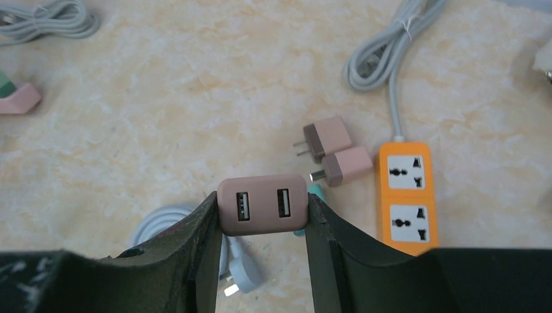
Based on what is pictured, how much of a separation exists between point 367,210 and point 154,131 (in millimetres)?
289

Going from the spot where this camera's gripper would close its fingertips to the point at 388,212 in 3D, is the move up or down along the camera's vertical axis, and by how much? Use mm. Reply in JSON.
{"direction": "down", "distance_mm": 31}

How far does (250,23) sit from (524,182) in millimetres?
380

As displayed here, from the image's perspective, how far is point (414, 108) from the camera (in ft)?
1.06

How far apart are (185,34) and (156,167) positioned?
0.20 m

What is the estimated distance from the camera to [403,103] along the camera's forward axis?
0.33m

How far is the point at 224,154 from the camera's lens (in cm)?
35.2

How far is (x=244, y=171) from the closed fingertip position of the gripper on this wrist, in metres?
0.19

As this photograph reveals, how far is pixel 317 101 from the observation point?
349 millimetres

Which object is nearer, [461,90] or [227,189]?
[227,189]

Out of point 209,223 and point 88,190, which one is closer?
point 209,223

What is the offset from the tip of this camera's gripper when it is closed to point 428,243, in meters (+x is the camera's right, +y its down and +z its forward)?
(0.143, 0.057, 0.106)

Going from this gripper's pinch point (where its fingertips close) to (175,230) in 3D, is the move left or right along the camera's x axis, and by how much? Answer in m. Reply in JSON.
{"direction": "left", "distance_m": 0.029}

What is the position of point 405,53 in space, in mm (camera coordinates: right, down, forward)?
(160, -129, 346)

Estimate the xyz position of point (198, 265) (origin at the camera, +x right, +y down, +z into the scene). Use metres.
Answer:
(-0.024, 0.033, 0.086)

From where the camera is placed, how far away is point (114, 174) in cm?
37.2

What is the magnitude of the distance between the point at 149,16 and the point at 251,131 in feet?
0.89

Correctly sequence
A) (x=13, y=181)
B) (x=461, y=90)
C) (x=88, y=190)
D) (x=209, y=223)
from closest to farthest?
(x=209, y=223) → (x=461, y=90) → (x=88, y=190) → (x=13, y=181)

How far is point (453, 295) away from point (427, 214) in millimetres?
259

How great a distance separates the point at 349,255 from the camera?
0.07m

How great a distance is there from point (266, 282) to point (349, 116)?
0.21 metres

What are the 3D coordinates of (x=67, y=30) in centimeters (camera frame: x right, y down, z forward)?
(-33.4, -20.4, 44.5)

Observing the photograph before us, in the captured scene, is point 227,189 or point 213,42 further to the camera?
point 213,42

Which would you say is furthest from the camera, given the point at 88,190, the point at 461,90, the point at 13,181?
the point at 13,181

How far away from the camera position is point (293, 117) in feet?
1.15

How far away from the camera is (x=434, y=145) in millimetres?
309

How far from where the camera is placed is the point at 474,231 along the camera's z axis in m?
0.28
